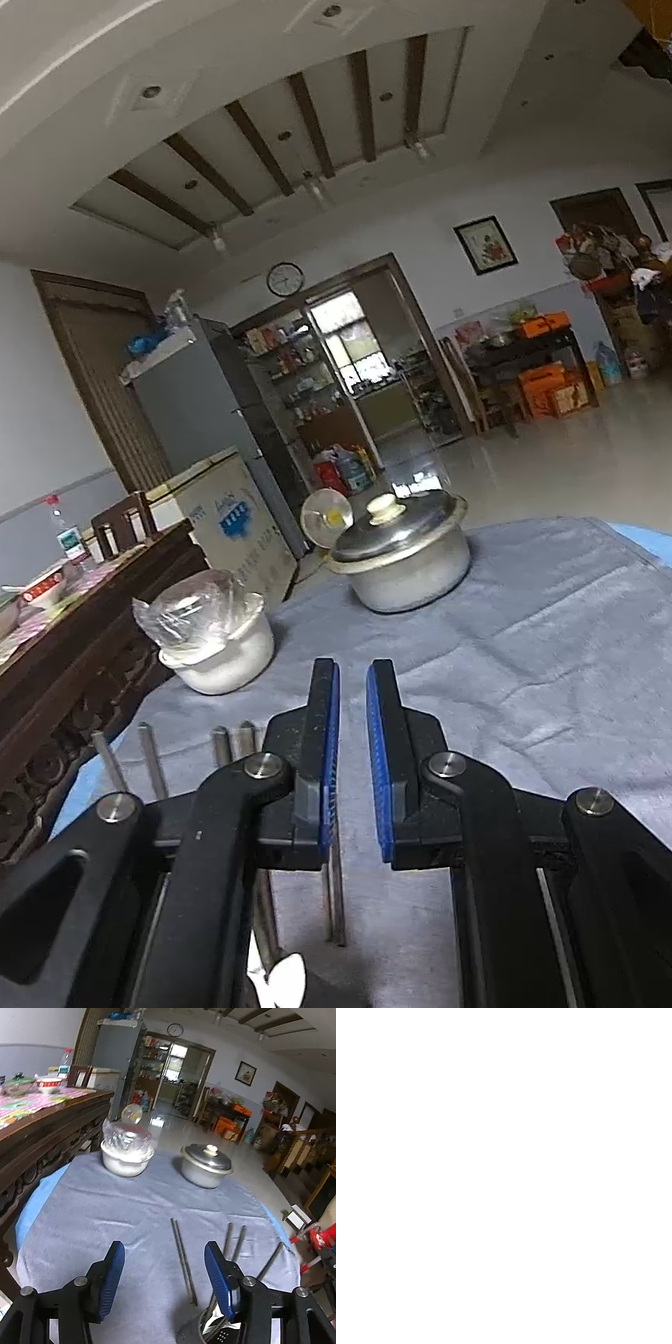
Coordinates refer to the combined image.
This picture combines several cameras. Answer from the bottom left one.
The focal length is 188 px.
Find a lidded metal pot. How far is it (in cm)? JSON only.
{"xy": [206, 1166], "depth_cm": 64.5}
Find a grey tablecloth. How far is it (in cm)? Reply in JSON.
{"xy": [133, 1208], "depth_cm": 51.7}
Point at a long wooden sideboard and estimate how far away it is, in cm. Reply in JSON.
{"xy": [10, 1134], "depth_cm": 27.4}
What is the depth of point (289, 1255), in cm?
52.3
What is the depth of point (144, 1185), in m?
0.615
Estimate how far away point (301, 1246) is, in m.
1.579
